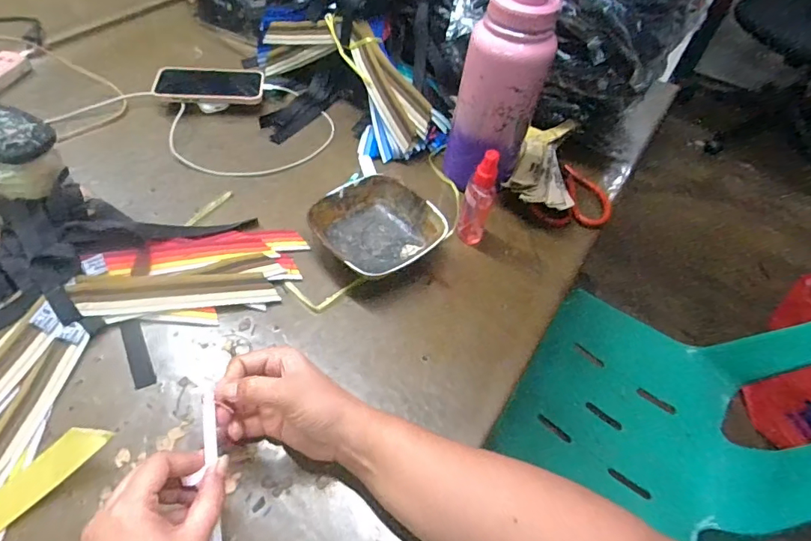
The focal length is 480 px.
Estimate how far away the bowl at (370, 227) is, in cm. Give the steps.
Edges: (333, 256), (423, 197)
Real size ≈ 11.8 cm
Apparent size = √((423 − 333)² + (256 − 197)²) = 108 px
Distance from the camera = focal length × real size ÷ apparent size = 480 × 11.8 ÷ 108 = 52.4 cm
